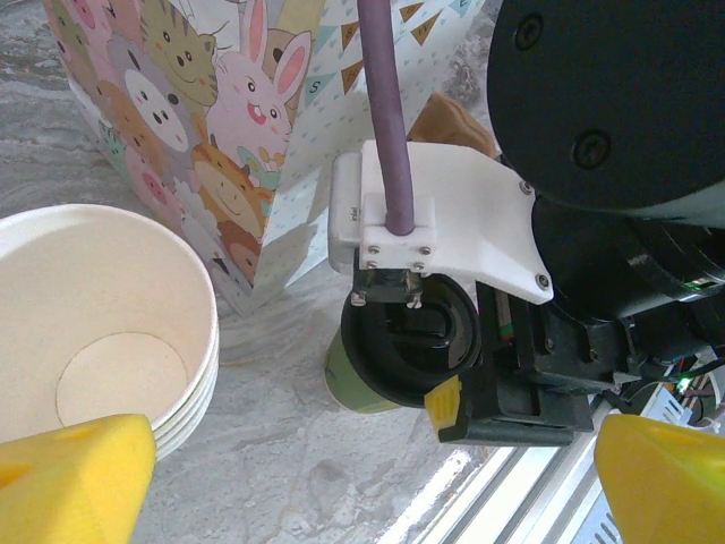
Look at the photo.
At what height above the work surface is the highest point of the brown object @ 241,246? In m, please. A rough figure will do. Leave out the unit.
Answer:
0.11
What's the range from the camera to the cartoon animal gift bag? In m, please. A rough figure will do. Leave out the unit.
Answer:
0.20
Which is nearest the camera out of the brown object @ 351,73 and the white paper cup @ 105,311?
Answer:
brown object
